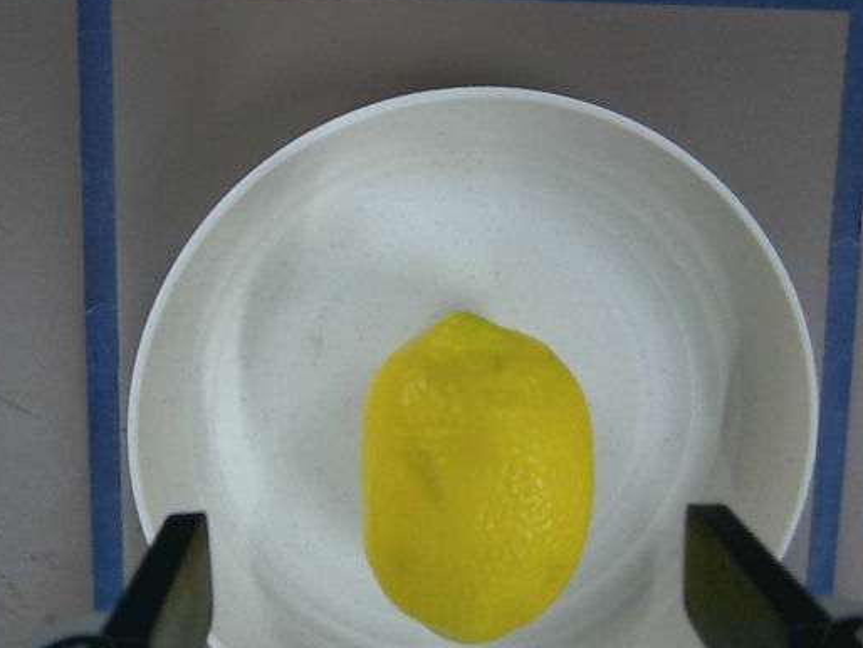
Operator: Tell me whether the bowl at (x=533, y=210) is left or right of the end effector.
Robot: Right, that's it.
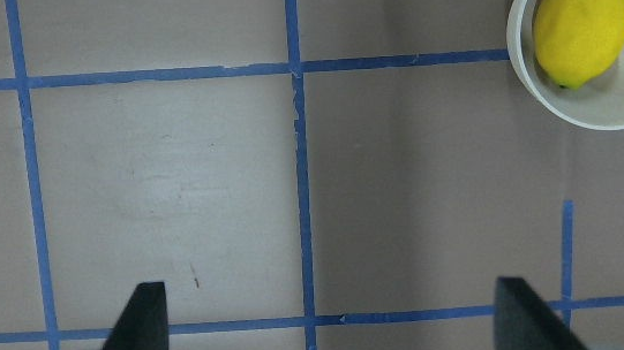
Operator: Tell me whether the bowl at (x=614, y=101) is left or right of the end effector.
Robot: Right, that's it.
